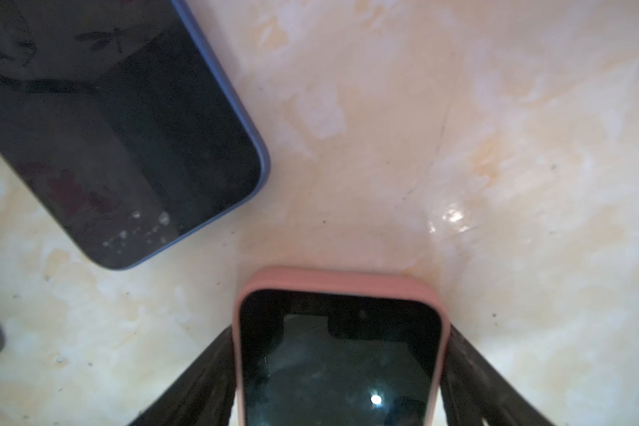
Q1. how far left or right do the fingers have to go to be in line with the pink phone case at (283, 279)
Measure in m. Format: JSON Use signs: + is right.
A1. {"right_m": -0.018}

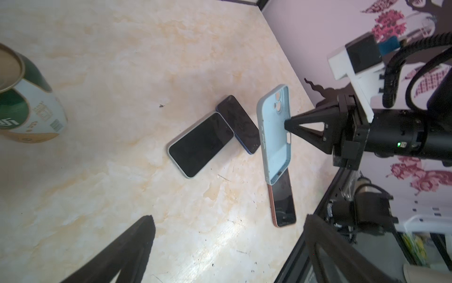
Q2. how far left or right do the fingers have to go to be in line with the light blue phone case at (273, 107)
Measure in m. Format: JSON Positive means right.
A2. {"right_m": 0.070}

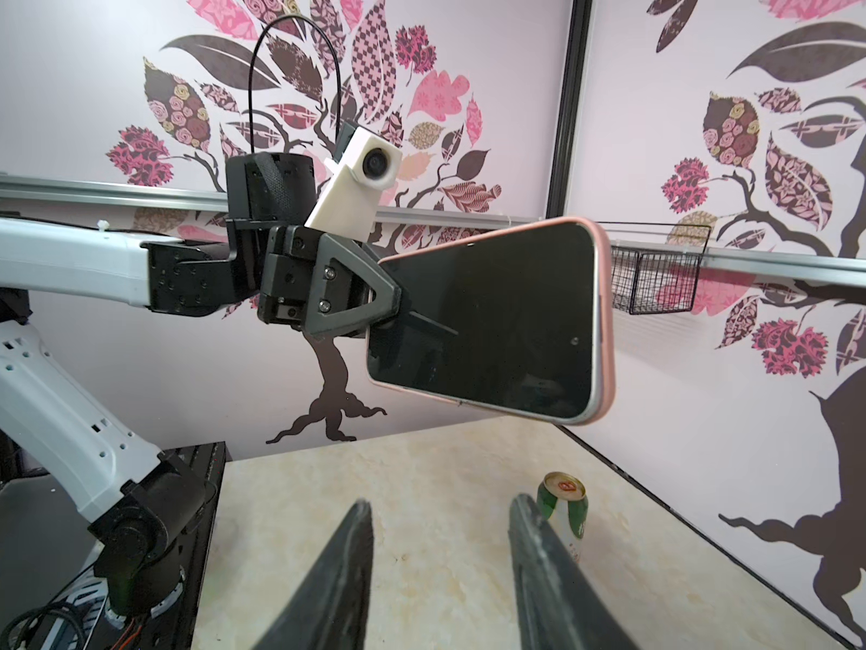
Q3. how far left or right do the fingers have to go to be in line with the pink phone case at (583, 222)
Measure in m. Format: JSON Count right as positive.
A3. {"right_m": 0.050}

